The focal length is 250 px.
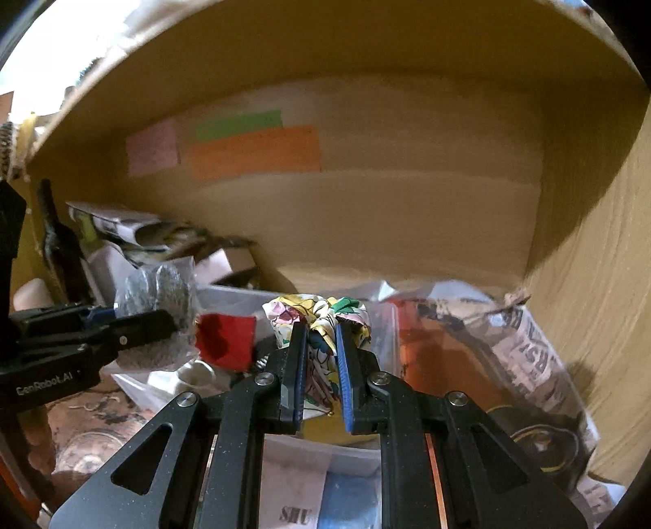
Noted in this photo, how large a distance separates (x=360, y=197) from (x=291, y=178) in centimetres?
9.6

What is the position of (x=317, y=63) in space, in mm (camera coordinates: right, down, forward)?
(-2, -238, 217)

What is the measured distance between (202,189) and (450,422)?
0.413 meters

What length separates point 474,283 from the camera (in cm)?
32.5

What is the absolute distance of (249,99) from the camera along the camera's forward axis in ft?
0.907

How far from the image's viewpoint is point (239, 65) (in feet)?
0.670

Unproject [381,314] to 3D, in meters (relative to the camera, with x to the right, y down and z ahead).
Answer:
(0.066, 0.047, 0.257)

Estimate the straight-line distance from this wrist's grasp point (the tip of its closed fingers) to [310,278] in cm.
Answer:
26.0

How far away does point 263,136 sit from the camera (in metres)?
0.301

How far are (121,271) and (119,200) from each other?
0.245 metres

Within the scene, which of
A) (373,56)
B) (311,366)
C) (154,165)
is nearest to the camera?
(311,366)

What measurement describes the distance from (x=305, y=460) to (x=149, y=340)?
136 mm

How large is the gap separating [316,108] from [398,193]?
0.495ft

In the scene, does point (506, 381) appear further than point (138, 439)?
Yes

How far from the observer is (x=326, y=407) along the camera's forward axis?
0.112 metres

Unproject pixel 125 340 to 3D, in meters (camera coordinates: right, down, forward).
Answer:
(-0.108, 0.040, 0.106)

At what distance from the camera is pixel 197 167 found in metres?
0.341

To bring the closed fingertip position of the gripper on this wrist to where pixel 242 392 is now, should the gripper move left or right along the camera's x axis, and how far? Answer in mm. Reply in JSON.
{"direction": "left", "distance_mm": 25}

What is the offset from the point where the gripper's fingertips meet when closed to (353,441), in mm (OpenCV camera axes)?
(30, 115, 54)

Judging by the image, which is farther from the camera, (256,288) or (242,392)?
(256,288)

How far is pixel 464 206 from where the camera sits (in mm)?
282

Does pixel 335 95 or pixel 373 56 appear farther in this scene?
pixel 335 95

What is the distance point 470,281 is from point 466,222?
0.092 metres

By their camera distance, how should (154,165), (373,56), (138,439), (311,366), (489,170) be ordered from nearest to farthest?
1. (138,439)
2. (311,366)
3. (373,56)
4. (489,170)
5. (154,165)

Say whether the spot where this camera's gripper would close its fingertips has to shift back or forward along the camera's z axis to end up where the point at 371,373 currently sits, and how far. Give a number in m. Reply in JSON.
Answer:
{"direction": "back", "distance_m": 0.045}

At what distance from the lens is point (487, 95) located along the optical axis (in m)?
0.202

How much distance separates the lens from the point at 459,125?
9.26 inches
